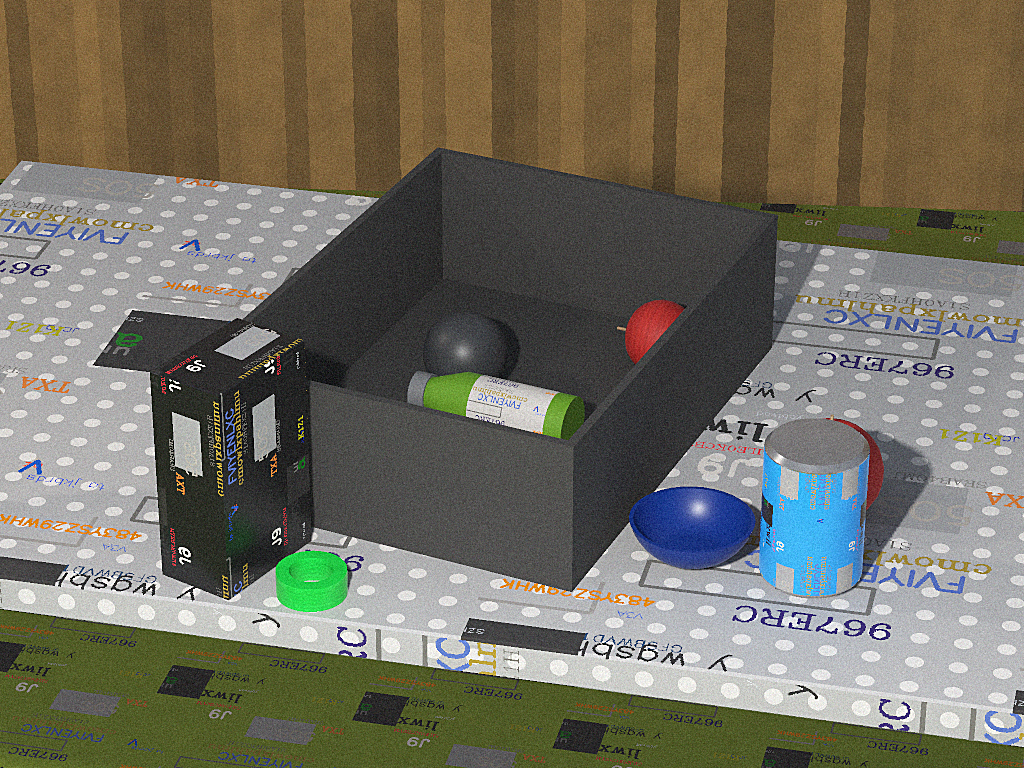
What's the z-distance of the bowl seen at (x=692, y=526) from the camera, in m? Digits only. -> 2.37
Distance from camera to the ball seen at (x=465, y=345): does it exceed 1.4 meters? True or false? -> True
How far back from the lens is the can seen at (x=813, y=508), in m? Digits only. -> 2.26
